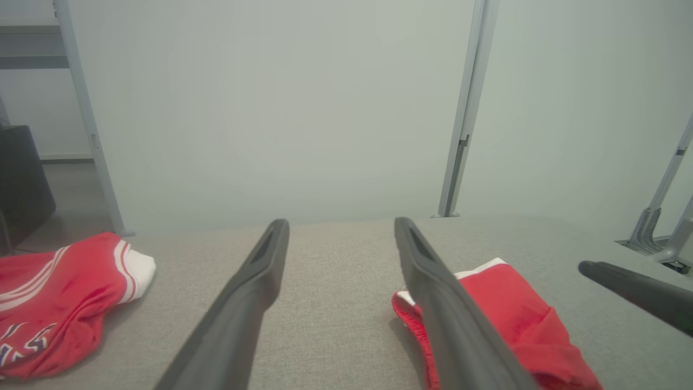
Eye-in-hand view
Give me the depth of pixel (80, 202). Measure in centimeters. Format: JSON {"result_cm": 156.6}
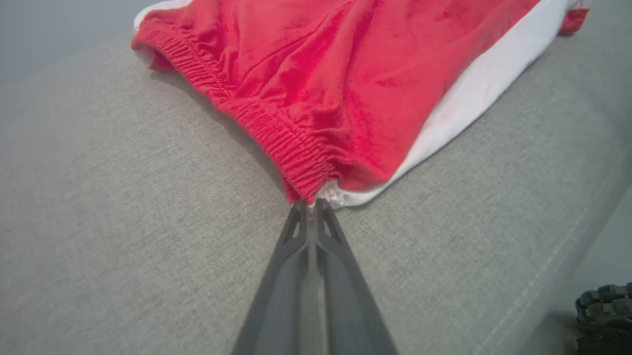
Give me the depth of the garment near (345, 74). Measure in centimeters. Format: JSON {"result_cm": 14.7}
